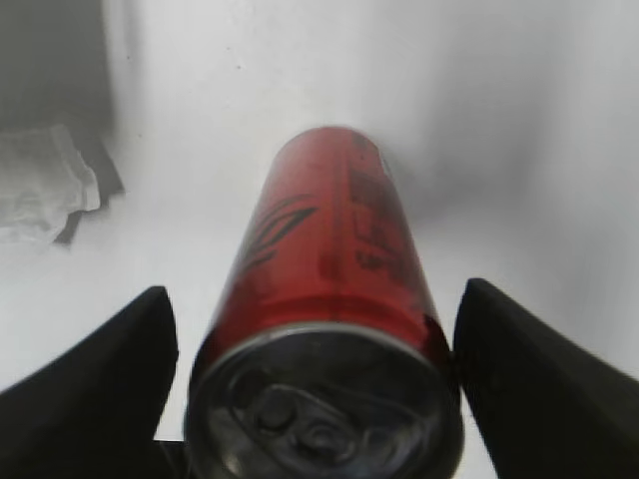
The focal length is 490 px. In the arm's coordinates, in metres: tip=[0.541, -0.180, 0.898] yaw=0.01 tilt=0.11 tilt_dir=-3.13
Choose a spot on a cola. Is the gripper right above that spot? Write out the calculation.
Cola: pixel (324, 249)
Spot straight below the gripper: (316, 324)
Offset right in the picture ≈ 0.002 m
Offset up in the picture ≈ 0.024 m
Picture right, in the arm's axes = (cos(yaw), sin(yaw)) = (cos(0.01), sin(0.01)) = (1.000, 0.010)
Picture up, in the arm's axes = (-sin(yaw), cos(yaw)) = (-0.010, 1.000)
Move = offset right · picture right + offset up · picture up = 0.002 · (1.000, 0.010) + 0.024 · (-0.010, 1.000) = (0.002, 0.024) m
Target = tip + move = (0.541, -0.180) + (0.002, 0.024) = (0.543, -0.156) m
Distance to move = √(0.002² + 0.024²) = 0.024 m
Lined up (within 0.02 m)? 0.024 ≥ 0.02, so no
